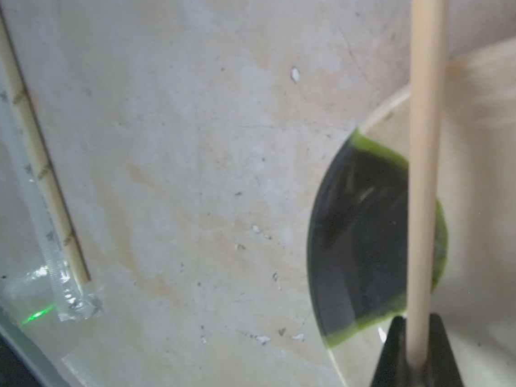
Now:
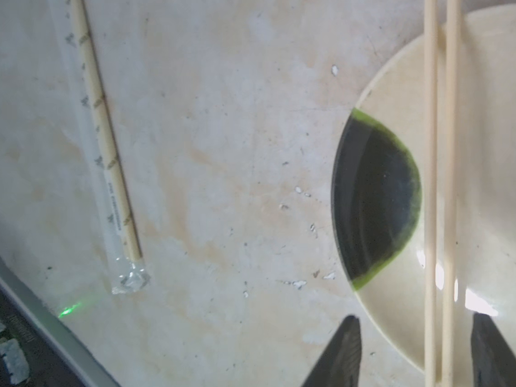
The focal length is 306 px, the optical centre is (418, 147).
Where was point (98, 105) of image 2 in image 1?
[18, 101]
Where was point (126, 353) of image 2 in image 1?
[88, 376]
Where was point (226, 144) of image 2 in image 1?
[167, 162]
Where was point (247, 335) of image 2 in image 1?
[208, 383]
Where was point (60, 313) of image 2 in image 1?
[21, 323]
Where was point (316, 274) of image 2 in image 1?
[282, 331]
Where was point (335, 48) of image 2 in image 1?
[295, 42]
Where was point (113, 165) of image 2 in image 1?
[45, 175]
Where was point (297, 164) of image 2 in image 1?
[253, 197]
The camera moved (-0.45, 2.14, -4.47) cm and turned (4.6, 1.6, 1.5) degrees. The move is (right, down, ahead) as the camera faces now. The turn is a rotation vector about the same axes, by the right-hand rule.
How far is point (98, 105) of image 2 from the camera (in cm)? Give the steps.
Match in image 1: (18, 101)
Lens distortion: small
Without the rotation = (18, 101) rotated by (-4.6, -1.6, -1.5) degrees = (-4, 135)
Parallax in x = -4 - 98 = -102 px
Pixels from centre = -4 - 418 = -422 px
Depth = (focal length · move right - pixels from centre · move ahead) / parallax = (306 · (-0.45) - (-422) · (-4.47)) / (-102) = (-137.7 - 1886.34) / (-102) = -2024.04 / (-102) = 19.8 cm
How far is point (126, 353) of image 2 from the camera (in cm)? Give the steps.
Match in image 1: (88, 376)
Lens distortion: small, but non-square pixels can throw off triangulation
Depth ≈ 24.0 cm
